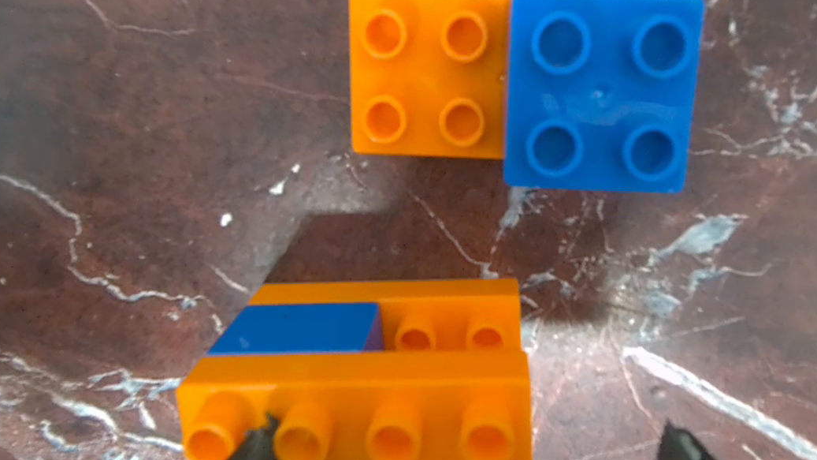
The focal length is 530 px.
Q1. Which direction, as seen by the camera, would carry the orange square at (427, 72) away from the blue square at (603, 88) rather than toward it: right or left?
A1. Left.

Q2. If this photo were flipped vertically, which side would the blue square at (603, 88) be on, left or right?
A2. Right.

